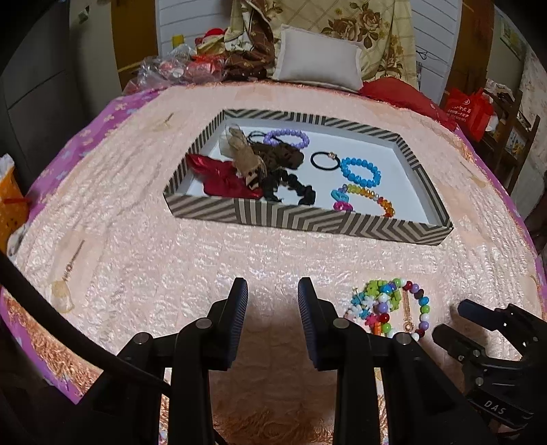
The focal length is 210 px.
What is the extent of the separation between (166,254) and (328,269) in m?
0.159

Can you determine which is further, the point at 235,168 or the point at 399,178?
the point at 399,178

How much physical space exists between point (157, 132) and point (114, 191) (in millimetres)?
181

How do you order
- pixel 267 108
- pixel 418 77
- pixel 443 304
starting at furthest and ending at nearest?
pixel 418 77, pixel 267 108, pixel 443 304

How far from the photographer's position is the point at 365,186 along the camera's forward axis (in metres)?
0.264

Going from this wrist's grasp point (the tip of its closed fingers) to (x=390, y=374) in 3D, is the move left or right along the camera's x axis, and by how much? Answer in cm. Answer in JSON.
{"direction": "right", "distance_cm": 4.2}

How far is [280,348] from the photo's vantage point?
146 mm

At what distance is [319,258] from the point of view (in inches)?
7.76

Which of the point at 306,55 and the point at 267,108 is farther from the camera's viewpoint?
the point at 306,55

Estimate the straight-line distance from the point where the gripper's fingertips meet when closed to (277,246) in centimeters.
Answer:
7.5

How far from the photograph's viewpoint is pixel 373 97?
1.967 feet

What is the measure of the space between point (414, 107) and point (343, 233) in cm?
69.3

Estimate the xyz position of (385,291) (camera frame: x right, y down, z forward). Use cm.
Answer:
(9.9, 5.5, 16.2)

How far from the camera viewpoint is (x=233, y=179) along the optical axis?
8.88 inches

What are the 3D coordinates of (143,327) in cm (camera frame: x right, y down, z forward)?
(-11.4, 8.5, 14.4)

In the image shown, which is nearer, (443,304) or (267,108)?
(443,304)

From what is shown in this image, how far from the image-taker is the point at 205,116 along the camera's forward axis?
15.50 inches

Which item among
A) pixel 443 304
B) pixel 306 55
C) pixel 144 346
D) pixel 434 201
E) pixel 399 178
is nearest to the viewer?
pixel 144 346

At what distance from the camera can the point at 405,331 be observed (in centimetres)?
15.1

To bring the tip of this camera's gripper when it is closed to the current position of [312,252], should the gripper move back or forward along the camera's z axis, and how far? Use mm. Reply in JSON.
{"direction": "forward", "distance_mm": 70}

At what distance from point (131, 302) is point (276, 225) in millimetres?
163

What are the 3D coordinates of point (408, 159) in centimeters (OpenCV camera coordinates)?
(22.6, -11.8, 28.7)

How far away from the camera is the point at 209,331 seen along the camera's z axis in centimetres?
7.4

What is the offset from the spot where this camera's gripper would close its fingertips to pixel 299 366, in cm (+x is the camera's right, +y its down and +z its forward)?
(2.0, 7.1, 0.6)

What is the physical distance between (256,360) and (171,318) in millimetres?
79

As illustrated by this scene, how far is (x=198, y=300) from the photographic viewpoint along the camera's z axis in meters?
0.165

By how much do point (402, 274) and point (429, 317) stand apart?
58mm
